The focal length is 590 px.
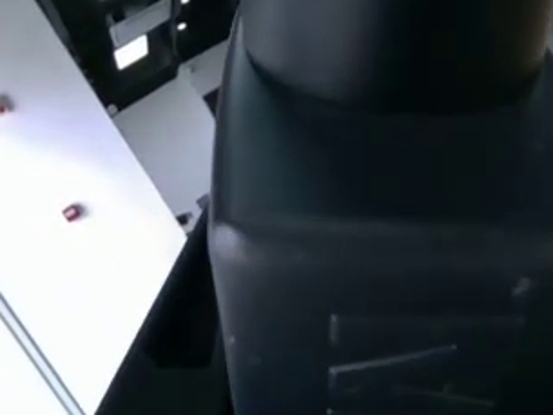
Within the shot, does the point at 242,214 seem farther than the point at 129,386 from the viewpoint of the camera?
No

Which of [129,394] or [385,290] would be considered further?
[129,394]

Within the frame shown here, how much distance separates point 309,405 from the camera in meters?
0.062

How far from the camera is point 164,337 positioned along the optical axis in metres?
0.080

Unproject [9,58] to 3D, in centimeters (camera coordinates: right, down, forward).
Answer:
(-152.4, -85.4, 348.4)

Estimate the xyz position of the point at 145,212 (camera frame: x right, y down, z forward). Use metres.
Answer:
(-0.773, 0.033, 3.591)

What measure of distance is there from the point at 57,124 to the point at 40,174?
0.310 metres

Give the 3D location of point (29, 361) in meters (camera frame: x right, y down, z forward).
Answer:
(-1.379, 0.868, 3.396)

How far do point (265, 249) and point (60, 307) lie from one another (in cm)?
370.6

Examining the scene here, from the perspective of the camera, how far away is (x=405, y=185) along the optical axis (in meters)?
0.052

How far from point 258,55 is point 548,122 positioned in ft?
0.099

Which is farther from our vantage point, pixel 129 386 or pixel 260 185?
pixel 129 386

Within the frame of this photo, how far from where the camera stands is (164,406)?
7.3cm

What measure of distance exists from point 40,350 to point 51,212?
2.581ft

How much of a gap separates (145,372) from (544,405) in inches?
1.87

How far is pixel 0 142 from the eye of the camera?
11.354 feet

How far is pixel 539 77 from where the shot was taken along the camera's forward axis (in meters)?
0.062

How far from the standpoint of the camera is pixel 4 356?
11.065ft

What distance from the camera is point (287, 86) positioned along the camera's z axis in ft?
0.199

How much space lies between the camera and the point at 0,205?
3.439 metres

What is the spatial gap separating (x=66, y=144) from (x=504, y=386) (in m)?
3.705
